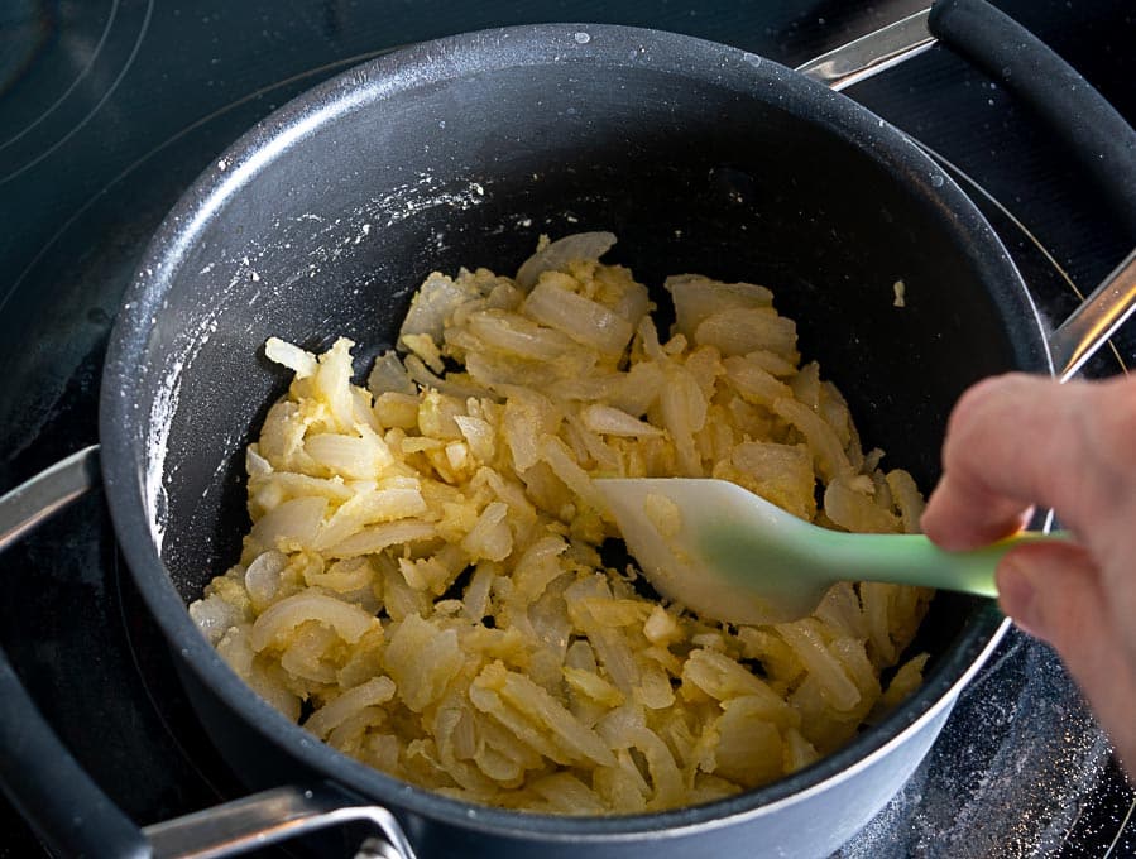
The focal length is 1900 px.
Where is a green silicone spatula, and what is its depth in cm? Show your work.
Location: (773, 550)
Edges: (622, 531), (1065, 538)
Size in the image = √((1065 − 622)² + (538 − 531)²) = 443 px
True size ≈ 10.7 cm
Depth = focal length × true size ÷ size in the image = 1900 × 10.7 ÷ 443 = 45.9 cm
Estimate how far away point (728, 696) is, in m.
0.463
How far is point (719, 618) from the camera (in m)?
0.483
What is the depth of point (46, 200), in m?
0.533
